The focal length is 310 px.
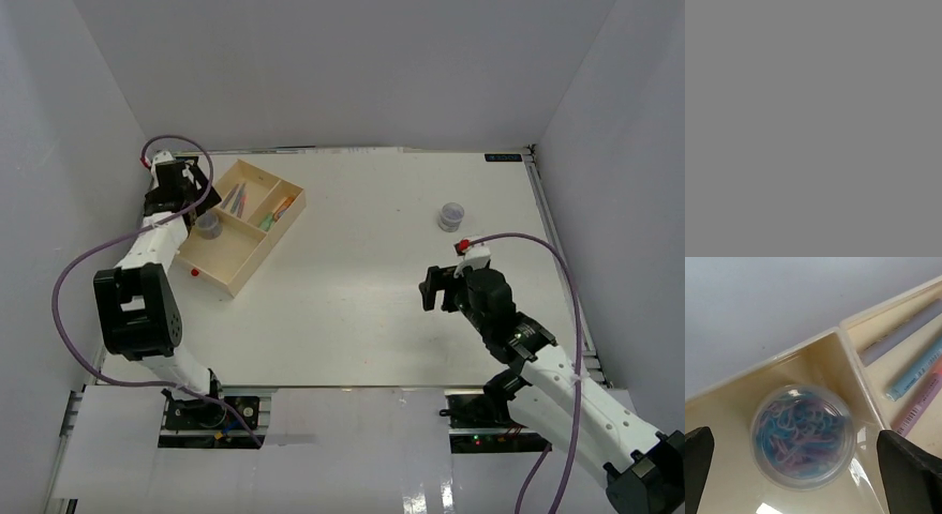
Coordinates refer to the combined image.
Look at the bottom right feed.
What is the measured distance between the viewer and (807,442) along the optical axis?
0.545ft

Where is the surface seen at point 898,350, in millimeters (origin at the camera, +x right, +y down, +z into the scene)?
(62, -26, 228)

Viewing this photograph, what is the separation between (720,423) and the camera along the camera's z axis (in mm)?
203

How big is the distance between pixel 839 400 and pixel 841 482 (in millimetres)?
82

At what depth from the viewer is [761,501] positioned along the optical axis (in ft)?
0.685

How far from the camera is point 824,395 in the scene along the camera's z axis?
165 mm

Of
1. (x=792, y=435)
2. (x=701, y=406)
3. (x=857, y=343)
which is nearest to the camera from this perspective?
(x=792, y=435)

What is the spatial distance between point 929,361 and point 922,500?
0.503 feet

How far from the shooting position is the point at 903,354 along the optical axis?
22.9 centimetres

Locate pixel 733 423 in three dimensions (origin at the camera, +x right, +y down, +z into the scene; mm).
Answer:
(-54, 26, 205)

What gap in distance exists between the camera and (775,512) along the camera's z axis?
0.211 metres

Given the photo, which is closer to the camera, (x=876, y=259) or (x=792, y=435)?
(x=792, y=435)

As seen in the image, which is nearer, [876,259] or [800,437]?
[800,437]

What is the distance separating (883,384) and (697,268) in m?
0.151

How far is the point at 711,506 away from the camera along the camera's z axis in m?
0.202

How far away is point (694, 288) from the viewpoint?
0.667ft

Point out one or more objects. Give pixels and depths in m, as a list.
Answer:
- jar (803, 436): 0.165 m

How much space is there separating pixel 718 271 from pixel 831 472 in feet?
0.490
